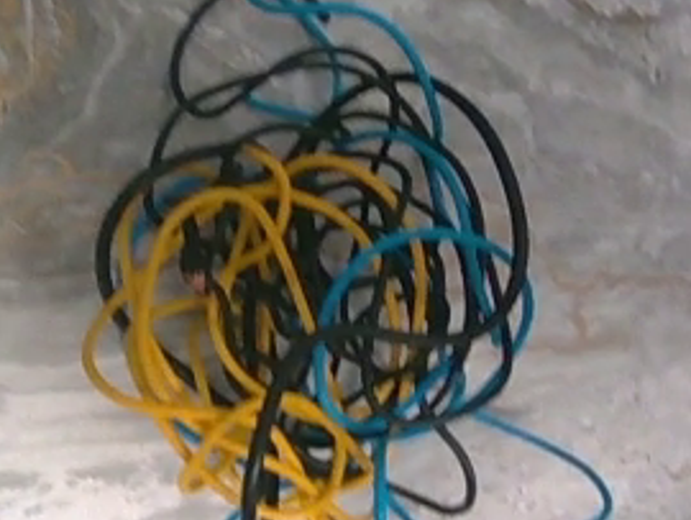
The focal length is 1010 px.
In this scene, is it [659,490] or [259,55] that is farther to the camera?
[659,490]

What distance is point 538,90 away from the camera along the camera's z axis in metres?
0.257

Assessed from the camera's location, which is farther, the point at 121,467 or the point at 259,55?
the point at 259,55

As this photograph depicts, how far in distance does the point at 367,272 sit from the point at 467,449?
7.2cm

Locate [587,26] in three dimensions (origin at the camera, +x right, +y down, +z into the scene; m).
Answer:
(0.064, -0.062, 0.268)

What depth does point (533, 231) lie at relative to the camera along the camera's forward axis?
9.98 inches

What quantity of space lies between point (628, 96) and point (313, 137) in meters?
0.118

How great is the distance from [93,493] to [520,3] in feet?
0.516

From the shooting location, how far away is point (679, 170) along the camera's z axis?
0.934 feet

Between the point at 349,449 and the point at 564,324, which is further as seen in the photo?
the point at 564,324

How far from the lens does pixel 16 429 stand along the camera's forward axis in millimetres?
181

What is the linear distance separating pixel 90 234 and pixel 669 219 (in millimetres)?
165

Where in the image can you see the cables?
[305, 306]

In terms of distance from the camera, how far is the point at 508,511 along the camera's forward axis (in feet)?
0.798

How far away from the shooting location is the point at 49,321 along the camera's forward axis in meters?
0.185

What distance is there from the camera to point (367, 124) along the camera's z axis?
0.679ft

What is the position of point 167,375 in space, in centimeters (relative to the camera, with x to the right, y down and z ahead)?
(-3.4, 2.1, 18.9)

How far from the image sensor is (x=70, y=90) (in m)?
0.189
